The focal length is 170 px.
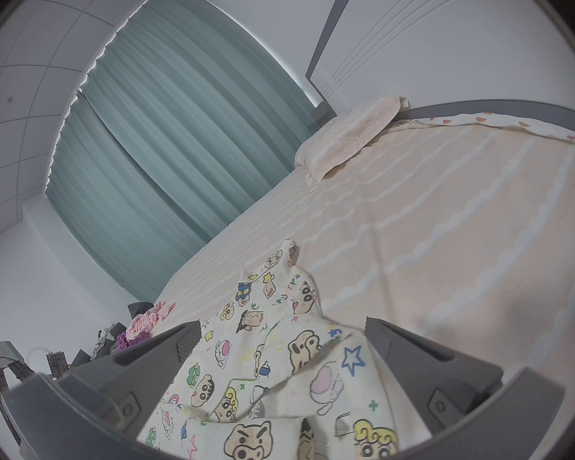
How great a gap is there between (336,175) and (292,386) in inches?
19.66

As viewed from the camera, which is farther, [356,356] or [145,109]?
[145,109]

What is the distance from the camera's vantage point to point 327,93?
892 mm

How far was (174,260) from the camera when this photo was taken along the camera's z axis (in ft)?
5.645

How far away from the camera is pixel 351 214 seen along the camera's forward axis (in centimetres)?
30.3

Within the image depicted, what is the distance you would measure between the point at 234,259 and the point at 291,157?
1.163 meters

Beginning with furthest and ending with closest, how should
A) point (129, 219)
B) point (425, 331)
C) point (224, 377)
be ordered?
point (129, 219) > point (224, 377) > point (425, 331)

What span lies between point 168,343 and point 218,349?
25.8 cm

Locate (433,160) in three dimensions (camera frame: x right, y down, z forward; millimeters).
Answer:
(265, -126, 252)

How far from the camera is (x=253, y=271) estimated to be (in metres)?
0.404

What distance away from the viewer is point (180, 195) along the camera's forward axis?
1466 mm

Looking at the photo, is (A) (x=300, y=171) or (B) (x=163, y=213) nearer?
(A) (x=300, y=171)

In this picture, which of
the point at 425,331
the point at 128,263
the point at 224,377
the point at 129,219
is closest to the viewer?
the point at 425,331

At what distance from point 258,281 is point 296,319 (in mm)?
174

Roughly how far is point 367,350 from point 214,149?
1611 millimetres

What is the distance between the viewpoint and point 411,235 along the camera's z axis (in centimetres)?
18.9

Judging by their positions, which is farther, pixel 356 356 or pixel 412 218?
pixel 412 218

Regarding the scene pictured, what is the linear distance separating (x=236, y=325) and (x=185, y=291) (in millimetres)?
596

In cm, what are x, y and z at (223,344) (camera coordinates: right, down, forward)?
(-10.9, 19.6, 25.6)

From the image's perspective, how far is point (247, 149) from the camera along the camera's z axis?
4.526ft

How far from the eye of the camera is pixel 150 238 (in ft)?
5.245

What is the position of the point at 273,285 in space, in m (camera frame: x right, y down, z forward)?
(-0.021, 0.088, 0.270)

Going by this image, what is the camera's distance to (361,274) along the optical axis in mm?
197
